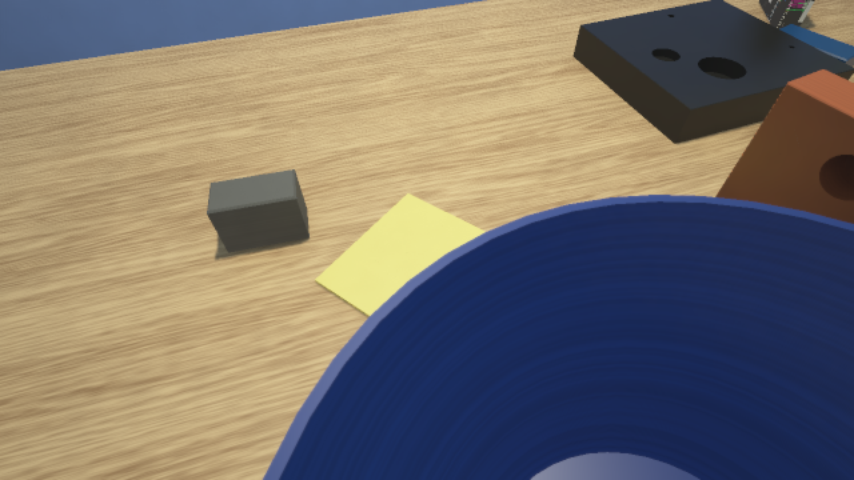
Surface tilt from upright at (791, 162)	0°
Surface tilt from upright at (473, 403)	25°
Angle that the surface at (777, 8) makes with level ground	90°
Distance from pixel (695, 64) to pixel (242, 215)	36.3 cm
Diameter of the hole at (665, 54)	2.2 cm
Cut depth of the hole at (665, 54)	0.7 cm
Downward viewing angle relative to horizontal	49°
